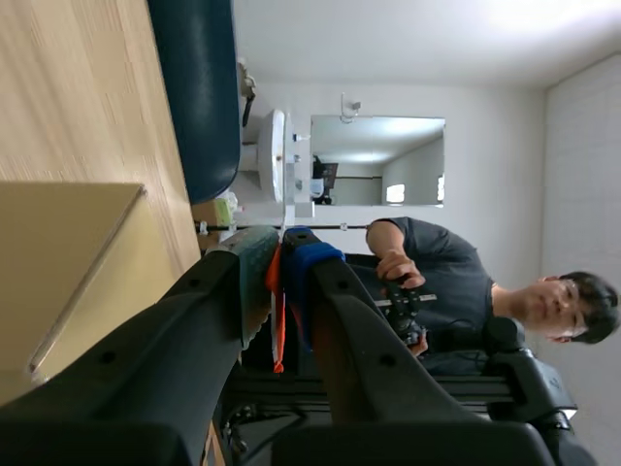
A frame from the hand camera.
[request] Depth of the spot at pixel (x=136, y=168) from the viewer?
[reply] 38.7 centimetres.
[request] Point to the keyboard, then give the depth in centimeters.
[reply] I can't see the keyboard here.
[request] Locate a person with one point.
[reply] (x=456, y=282)
